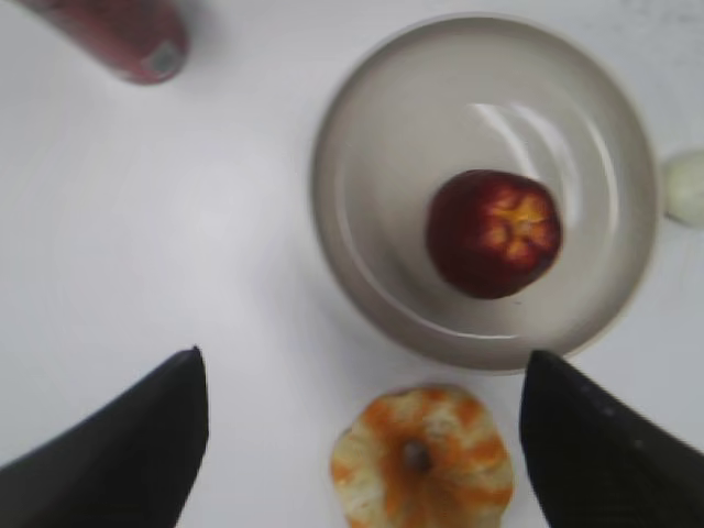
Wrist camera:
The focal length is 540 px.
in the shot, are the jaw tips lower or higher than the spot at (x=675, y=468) The jaw tips are higher in the shot.
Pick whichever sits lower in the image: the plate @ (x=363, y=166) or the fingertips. The fingertips are lower in the image.
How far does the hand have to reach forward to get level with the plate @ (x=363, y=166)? Roughly 0.245 metres ahead of the tips.
